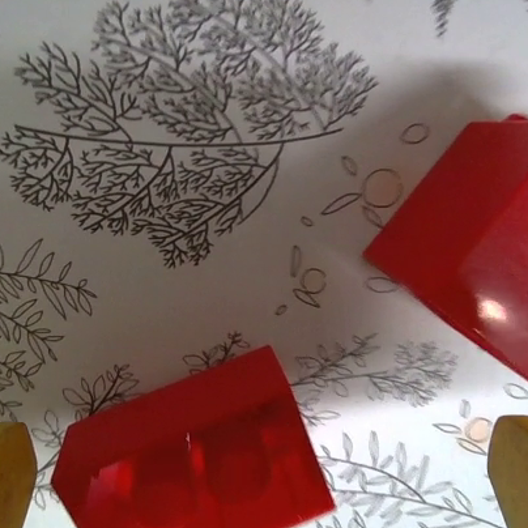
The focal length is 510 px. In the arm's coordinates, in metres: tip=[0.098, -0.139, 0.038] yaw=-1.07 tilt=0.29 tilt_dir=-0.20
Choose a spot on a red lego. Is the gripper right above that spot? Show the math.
Red lego: at (196, 469)
Going straight down, the gripper lands at: (254, 422)
Gap right in the image ~ -0.012 m
Gap up in the image ~ -0.009 m
Image right, in the arm's axes = (cos(yaw), sin(yaw)) = (cos(-1.07), sin(-1.07)) = (0.480, -0.877)
Image up, in the arm's axes = (-sin(yaw), cos(yaw)) = (0.877, 0.480)
Move = gap right * image right + gap up * image up = -0.012 * (0.480, -0.877) + (-0.009) * (0.877, 0.480) = (-0.014, 0.006) m
Target = tip + move = (0.098, -0.139) + (-0.014, 0.006) = (0.084, -0.133) m
Distance to move = sqrt((-0.014)**2 + 0.006**2) = 0.015 m
Lined up (within 0.02 m)? 0.015 < 0.02, so yes
